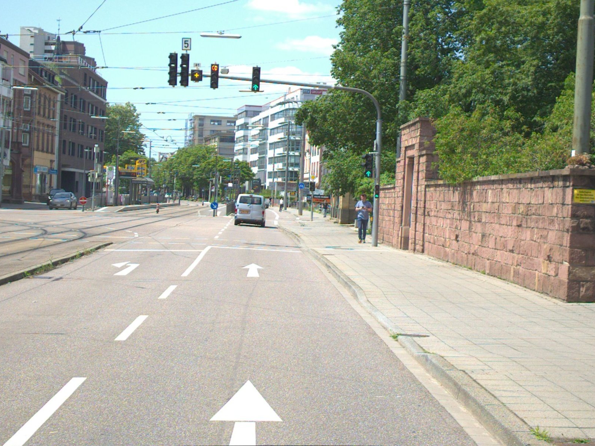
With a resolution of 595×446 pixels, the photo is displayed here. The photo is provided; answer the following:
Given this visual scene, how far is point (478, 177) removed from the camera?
89.6 ft

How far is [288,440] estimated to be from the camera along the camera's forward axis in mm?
8052

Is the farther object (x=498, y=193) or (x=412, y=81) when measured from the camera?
(x=412, y=81)

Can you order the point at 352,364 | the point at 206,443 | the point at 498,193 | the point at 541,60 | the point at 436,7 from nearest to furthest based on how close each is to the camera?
the point at 206,443, the point at 352,364, the point at 498,193, the point at 541,60, the point at 436,7

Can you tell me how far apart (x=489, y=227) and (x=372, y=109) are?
84.8 ft

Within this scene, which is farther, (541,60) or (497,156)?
(541,60)

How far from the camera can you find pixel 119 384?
10612 millimetres

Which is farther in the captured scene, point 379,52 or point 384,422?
point 379,52

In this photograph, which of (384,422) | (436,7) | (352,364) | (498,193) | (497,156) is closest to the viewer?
(384,422)

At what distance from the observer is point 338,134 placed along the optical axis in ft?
190

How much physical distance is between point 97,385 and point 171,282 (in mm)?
13120

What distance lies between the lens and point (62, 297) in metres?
19.4

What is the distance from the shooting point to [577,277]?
61.8 feet

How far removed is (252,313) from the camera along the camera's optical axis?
17160mm

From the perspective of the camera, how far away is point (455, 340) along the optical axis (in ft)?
45.8

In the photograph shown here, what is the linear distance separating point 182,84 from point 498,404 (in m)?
34.5

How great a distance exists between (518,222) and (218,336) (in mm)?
10437

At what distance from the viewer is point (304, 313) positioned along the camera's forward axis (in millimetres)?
17227

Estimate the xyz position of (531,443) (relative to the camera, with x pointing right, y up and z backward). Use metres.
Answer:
(1.37, -1.28, -7.51)

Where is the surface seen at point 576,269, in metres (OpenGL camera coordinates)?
(4.10, -0.68, -18.80)

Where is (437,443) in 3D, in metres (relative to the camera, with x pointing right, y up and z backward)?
(0.88, -1.38, -8.06)

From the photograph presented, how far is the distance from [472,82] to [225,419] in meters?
34.9

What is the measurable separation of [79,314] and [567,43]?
25.8m
